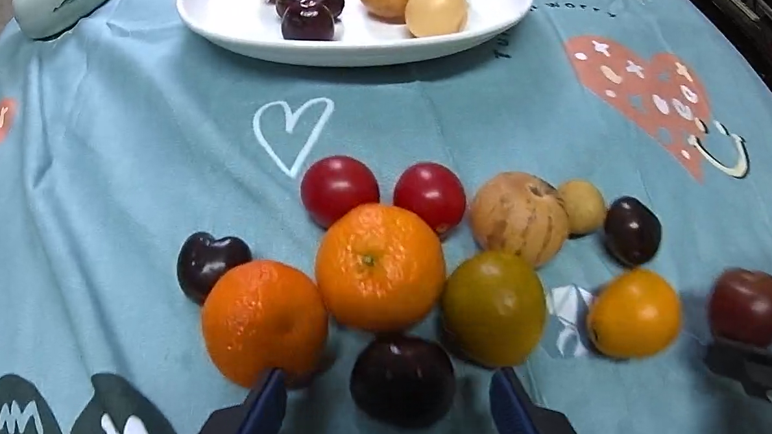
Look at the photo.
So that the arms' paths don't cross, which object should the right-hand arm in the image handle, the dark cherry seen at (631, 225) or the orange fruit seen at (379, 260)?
the dark cherry
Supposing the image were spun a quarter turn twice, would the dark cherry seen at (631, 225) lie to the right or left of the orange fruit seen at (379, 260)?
left
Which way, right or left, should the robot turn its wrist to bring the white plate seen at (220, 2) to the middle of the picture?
left
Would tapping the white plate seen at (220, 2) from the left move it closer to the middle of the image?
yes
